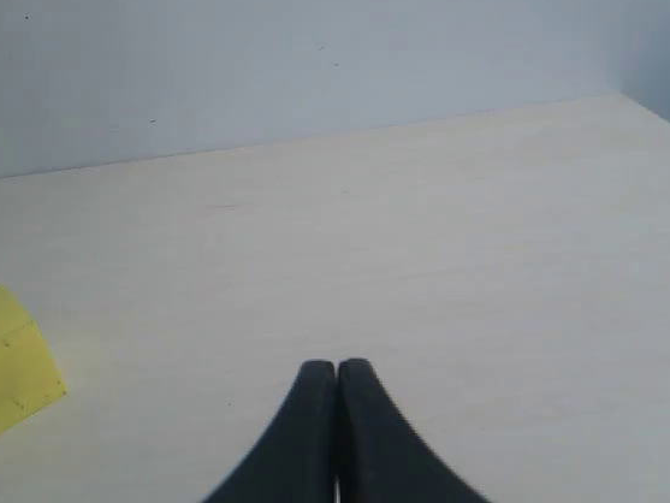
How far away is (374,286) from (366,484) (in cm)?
36.7

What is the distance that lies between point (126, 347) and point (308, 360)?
129 mm

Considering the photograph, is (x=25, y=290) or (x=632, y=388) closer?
(x=632, y=388)

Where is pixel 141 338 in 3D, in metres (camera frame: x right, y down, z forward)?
(-0.135, 0.061, 0.415)

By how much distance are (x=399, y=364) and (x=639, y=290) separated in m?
0.179

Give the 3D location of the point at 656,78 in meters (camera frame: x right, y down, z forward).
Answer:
(0.378, -0.203, 0.704)

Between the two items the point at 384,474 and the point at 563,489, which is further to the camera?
the point at 563,489

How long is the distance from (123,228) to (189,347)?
0.628 ft

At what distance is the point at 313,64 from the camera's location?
25.47 inches

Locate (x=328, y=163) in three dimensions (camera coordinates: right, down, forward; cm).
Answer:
(-0.6, -9.4, 62.5)

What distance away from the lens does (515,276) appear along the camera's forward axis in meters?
0.437

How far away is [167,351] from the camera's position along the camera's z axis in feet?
1.315

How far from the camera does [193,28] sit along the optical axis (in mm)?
611

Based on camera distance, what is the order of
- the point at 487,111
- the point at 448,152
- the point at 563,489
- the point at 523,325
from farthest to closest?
1. the point at 487,111
2. the point at 448,152
3. the point at 523,325
4. the point at 563,489

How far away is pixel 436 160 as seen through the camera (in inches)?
23.93

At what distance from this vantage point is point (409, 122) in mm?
697

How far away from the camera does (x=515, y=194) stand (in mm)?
535

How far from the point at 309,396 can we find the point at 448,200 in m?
0.457

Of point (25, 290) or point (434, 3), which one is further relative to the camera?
point (434, 3)

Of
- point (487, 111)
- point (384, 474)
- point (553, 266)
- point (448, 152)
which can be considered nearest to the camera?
point (384, 474)

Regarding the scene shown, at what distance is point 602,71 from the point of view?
69.1cm

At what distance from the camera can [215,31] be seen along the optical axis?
61.6 centimetres

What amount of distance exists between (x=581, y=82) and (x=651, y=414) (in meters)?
0.479
